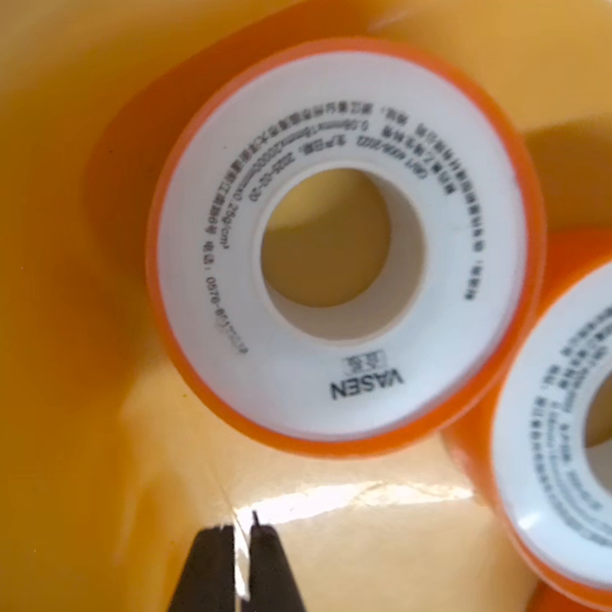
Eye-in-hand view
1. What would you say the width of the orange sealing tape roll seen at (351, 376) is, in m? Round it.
0.07
